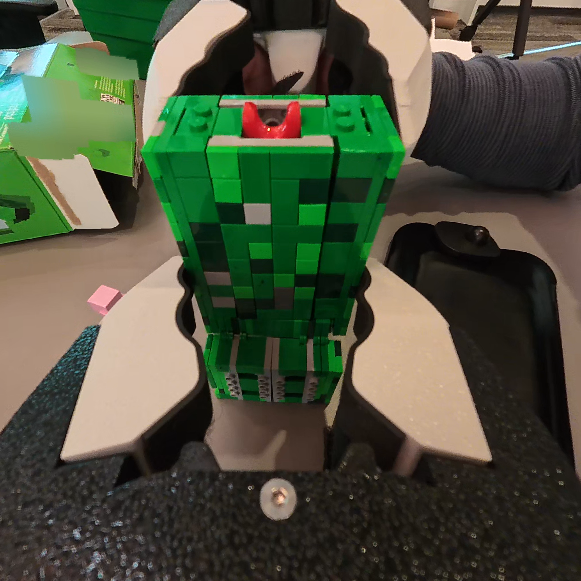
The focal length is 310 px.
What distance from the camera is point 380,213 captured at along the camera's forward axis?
9.3cm

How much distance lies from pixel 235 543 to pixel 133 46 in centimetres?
55.0

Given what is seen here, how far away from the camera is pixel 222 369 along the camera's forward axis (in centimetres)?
14.6

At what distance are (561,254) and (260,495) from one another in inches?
12.21

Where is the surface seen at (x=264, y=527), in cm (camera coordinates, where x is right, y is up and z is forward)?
(-0.4, -3.5, 4.7)

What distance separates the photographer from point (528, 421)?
2.71 inches

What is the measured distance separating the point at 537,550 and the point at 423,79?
0.119 metres

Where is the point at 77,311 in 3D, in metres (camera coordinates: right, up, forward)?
(-0.150, -0.014, 0.212)

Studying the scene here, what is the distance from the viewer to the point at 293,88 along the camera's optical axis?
16.3 cm

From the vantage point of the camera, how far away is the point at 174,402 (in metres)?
0.068

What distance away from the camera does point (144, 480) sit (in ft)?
0.167

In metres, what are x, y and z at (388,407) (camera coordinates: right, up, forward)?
(0.021, -0.025, 0.070)

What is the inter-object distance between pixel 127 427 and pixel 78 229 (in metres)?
0.259

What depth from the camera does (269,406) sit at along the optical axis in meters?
0.182

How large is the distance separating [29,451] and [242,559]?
0.045m

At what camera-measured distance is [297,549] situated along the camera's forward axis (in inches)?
1.80

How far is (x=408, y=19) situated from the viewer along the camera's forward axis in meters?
0.114

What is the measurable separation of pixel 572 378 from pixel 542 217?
0.509 ft
